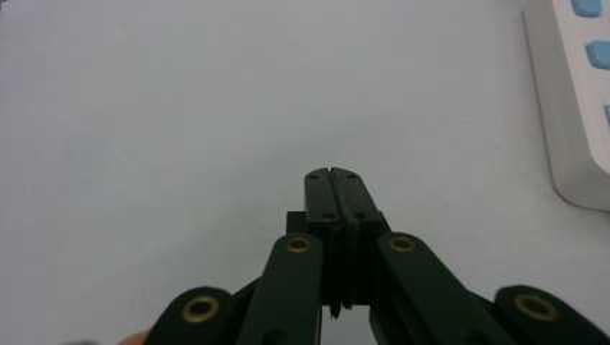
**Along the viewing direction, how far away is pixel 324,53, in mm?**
Somewhere near 219 mm.

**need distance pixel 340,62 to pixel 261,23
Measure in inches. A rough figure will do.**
Estimated: 3 in.

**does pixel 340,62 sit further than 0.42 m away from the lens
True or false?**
False.

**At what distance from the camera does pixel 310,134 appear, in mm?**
185 mm from the camera.

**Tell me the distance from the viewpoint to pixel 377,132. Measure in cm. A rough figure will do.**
Pixel 377,132 sits about 18 cm away.

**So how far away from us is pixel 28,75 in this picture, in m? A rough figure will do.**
Somewhere near 0.24 m.

